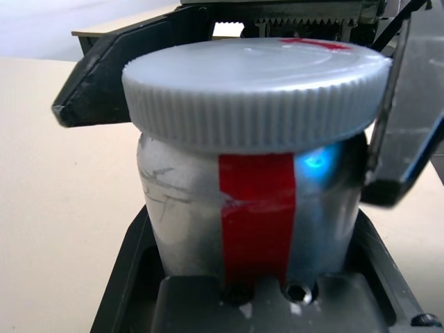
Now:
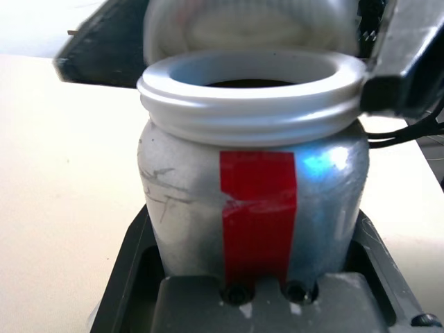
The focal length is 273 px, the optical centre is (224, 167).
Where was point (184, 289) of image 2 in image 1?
on the gripper
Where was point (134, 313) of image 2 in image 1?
on the gripper
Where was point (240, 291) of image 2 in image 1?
on the gripper
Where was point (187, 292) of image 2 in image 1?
on the gripper
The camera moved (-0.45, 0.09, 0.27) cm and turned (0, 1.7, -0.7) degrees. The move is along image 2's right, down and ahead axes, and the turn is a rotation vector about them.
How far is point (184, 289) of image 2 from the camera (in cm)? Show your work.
Same point in image 1: it moves with the camera, so can't triangulate
Estimated depth ≈ 6.1 cm
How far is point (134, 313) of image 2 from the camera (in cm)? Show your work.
Same point in image 1: it moves with the camera, so can't triangulate
Estimated depth ≈ 6.7 cm
